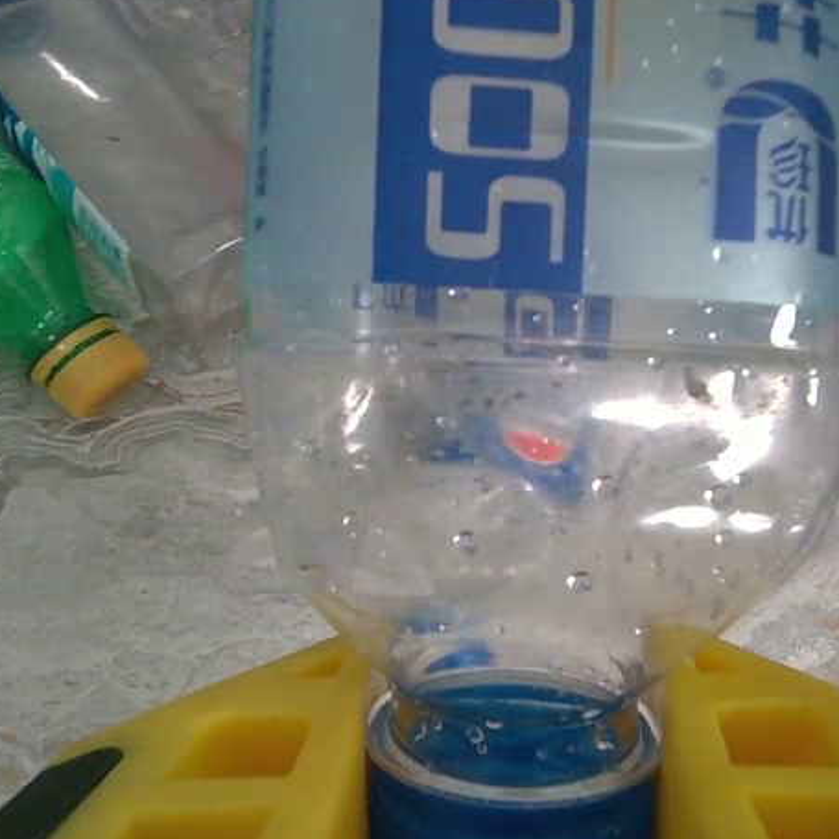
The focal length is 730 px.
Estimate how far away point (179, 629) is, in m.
0.228
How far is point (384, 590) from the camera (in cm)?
6.8
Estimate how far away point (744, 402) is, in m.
0.068
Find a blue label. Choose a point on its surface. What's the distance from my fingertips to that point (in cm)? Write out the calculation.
Where the fingertips would meet: pixel (507, 675), depth ~ 9.3 cm
Blue label: pixel (491, 37), depth ~ 6.4 cm
Ahead = object depth - fingertip depth = 6.4 - 9.3 = -2.9 cm
Right of the fingertips ~ -0.2 cm
Down from the fingertips ~ -6.8 cm
Total distance = sqrt(ahead**2 + right**2 + down**2) = sqrt((-2.9)**2 + (-0.2)**2 + (-6.8)**2) = 7.4 cm
